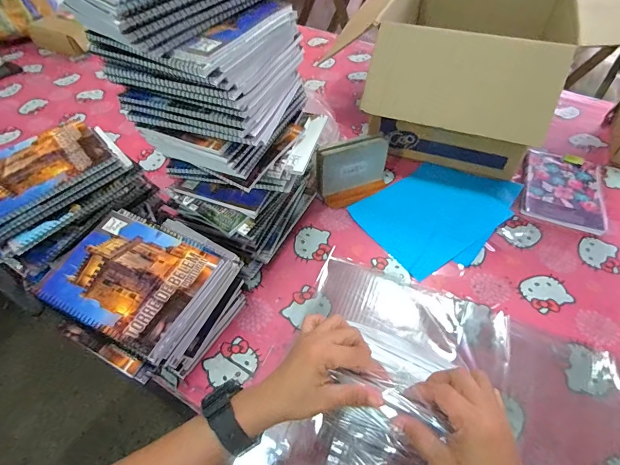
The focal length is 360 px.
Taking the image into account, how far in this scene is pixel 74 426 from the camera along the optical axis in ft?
4.402

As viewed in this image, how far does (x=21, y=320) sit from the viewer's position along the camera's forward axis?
4.825 feet

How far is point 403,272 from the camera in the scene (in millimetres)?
675

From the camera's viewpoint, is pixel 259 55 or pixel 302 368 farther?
pixel 259 55

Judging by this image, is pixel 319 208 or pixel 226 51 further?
pixel 319 208

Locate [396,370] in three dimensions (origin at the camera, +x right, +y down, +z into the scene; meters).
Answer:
(0.086, 0.137, 0.362)

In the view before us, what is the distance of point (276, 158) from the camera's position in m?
0.545

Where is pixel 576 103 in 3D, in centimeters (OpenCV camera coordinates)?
(75.1, -36.3, 102.0)

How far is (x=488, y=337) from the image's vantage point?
586mm

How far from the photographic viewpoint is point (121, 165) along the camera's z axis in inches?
21.47

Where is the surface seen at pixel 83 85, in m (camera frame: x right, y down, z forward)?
(-0.710, -0.461, 1.152)

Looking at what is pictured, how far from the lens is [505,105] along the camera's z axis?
0.641 metres

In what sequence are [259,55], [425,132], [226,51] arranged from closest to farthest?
[226,51] → [259,55] → [425,132]

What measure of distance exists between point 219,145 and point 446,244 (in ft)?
1.558

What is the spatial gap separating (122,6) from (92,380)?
147.8cm

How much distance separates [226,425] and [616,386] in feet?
1.847

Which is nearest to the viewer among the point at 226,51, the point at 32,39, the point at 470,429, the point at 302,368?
the point at 470,429

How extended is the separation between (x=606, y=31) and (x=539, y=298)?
45.7cm

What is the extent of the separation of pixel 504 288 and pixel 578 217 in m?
0.262

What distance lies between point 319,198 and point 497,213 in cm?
37.1

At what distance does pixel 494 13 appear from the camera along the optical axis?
96.5 centimetres

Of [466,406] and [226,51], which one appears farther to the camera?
[226,51]

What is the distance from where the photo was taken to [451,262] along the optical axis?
2.244 ft
